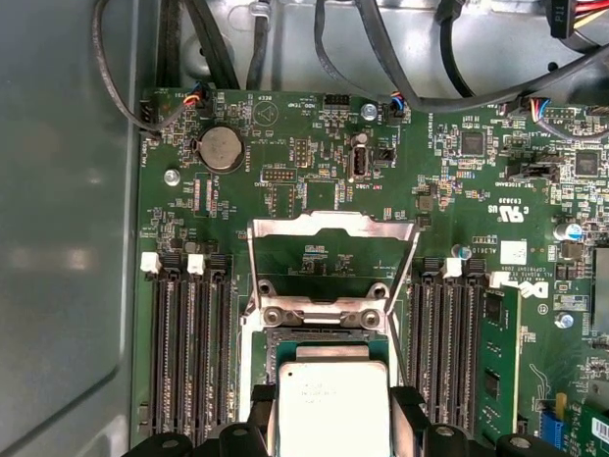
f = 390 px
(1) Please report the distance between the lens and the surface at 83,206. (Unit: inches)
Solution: 6
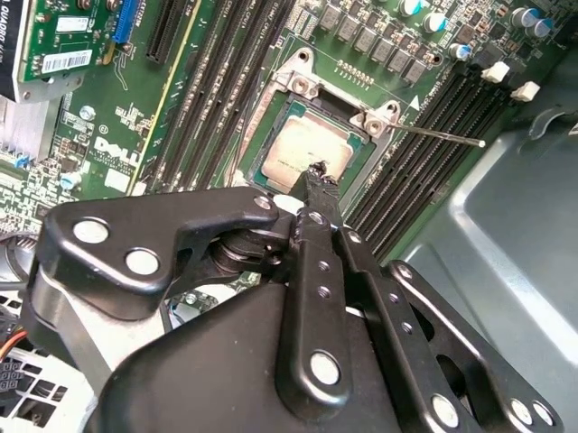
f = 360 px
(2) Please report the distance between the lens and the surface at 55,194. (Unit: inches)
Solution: 9
